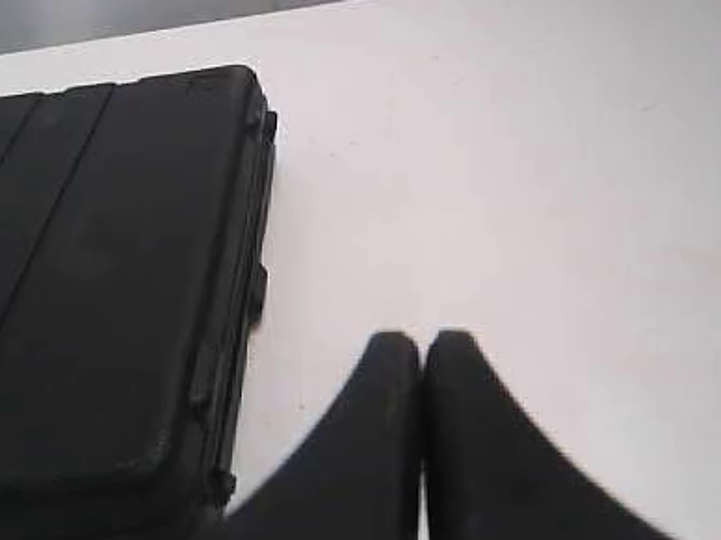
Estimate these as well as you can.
Say which is nearer to the lens: the surface at (409, 69) or the surface at (39, 270).
the surface at (39, 270)
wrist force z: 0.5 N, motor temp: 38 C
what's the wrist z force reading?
The wrist z force reads 0.5 N.
Checking: how far is the surface at (164, 286) from my camera right now?
33.9cm
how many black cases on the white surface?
There is one black case.
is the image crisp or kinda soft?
It's a bit soft and low-res, with the gripper tips blurry.
Work out how far the case at (19, 310) is from the camera's viewpoint.
33.8cm
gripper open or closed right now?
closed, or very nearly
